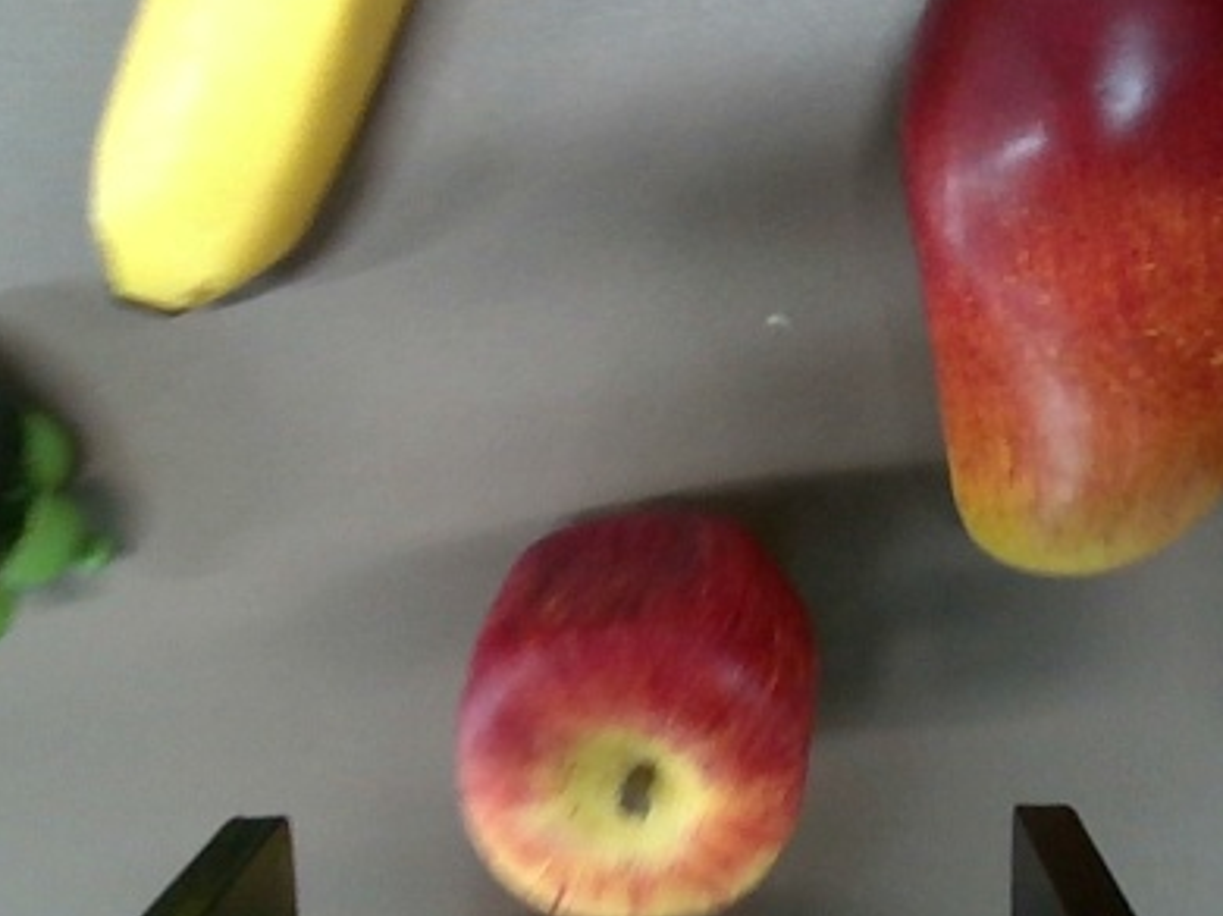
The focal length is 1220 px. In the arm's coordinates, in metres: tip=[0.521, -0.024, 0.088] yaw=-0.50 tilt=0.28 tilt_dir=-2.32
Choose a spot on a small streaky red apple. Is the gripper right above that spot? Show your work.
Small streaky red apple: pixel (641, 713)
Spot straight below the gripper: (691, 669)
Error right in the image ≈ -0.008 m
Error up in the image ≈ -0.007 m
Image right, in the arm's axes = (cos(yaw), sin(yaw)) = (cos(-0.50), sin(-0.50)) = (0.878, -0.479)
Image up, in the arm's axes = (-sin(yaw), cos(yaw)) = (0.479, 0.878)
Move = error right · image right + error up · image up = -0.008 · (0.878, -0.479) + (-0.007) · (0.479, 0.878) = (-0.010, -0.002) m
Goal = tip + move = (0.521, -0.024) + (-0.010, -0.002) = (0.511, -0.026) m
Distance to move = √((-0.010)² + (-0.002)²) = 0.010 m
Lined up (within 0.02 m)? 0.010 < 0.02, so yes
